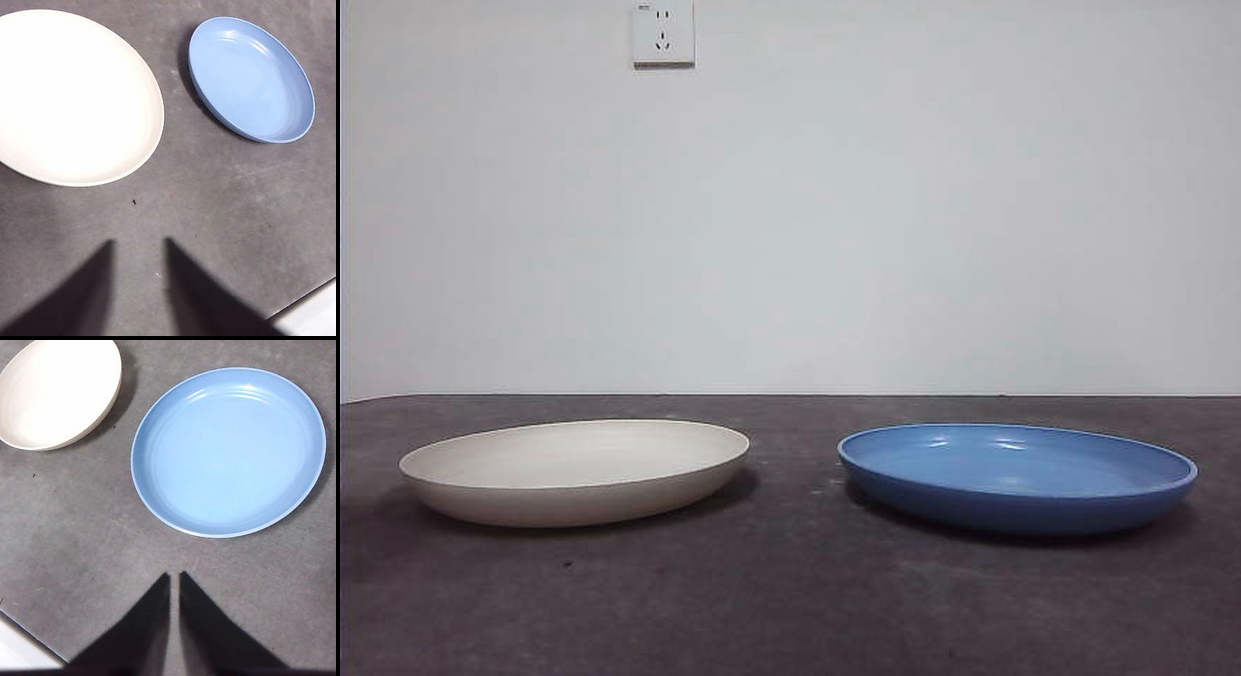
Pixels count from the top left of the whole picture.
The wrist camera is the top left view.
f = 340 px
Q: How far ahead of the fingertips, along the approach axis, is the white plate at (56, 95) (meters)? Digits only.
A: 0.252
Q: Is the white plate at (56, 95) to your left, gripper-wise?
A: yes
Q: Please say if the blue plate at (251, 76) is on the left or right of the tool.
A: right
